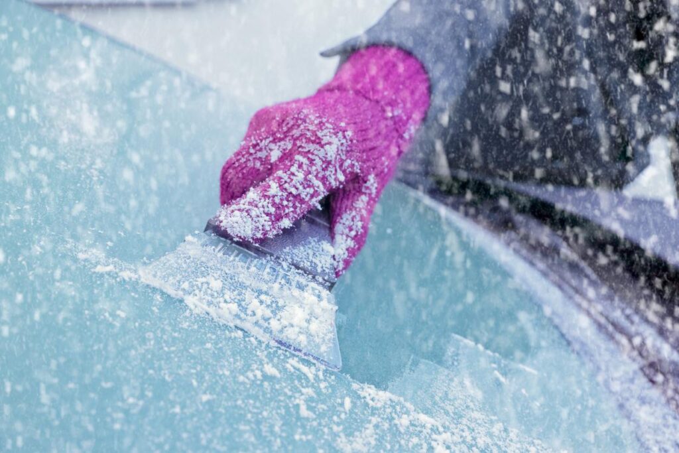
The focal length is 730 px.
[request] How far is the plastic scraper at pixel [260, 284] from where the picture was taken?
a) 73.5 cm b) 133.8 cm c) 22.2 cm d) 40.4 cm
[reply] d)
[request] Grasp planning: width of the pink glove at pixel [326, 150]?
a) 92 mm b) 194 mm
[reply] a)
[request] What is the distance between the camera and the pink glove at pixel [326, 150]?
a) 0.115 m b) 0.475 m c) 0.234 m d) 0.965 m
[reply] b)
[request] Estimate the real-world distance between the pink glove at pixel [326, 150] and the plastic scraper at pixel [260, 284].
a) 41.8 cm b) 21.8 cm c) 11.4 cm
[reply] c)
